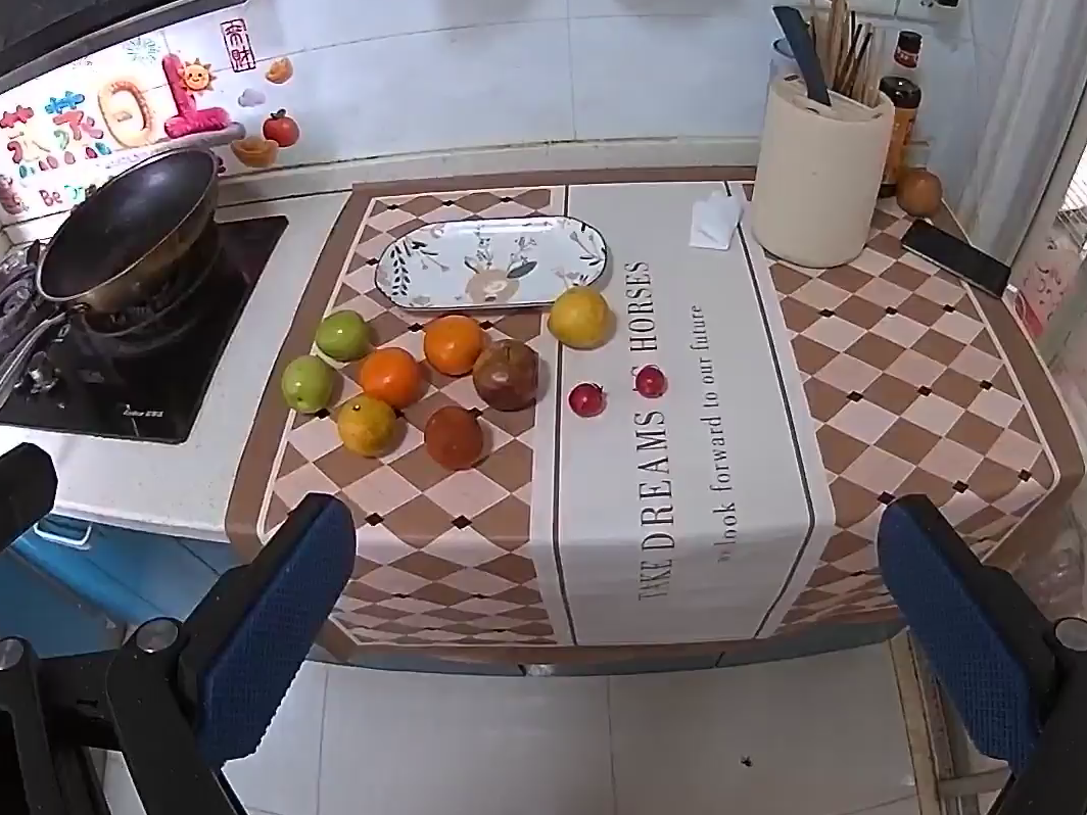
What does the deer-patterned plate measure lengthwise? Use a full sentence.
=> In the real world, the longest dimension of the deer-patterned plate is about 11.1in.
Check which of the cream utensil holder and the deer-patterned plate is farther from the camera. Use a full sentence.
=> Between the cream utensil holder and the deer-patterned plate, the more distant from the lens is the deer-patterned plate.
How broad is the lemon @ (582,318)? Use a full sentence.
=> The real-world width of the lemon @ (582,318) is close to 2.5in.
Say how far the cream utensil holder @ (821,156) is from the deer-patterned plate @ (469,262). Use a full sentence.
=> The direct distance between the cream utensil holder @ (821,156) and the deer-patterned plate @ (469,262) works out to 17.0in.
